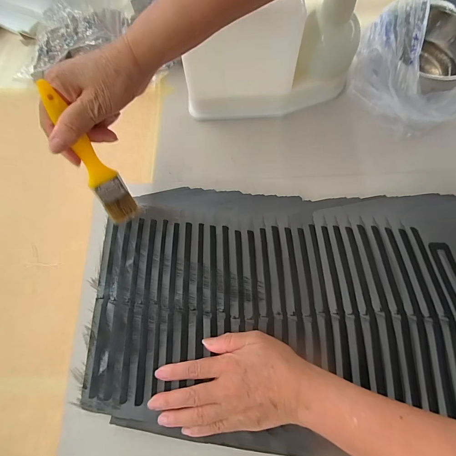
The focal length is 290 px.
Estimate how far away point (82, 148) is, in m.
0.315
